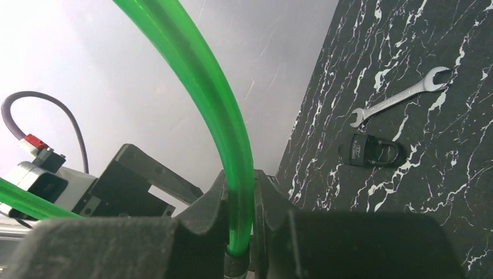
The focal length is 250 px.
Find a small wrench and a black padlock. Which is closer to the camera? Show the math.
Small wrench: at (427, 85), depth ≈ 34.5 cm
Black padlock: at (358, 148), depth ≈ 42.3 cm
Depths: 34.5 < 42.3
Closer to the camera: small wrench
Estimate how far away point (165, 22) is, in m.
0.067
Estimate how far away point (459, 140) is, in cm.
29.9
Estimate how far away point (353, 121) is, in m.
0.485
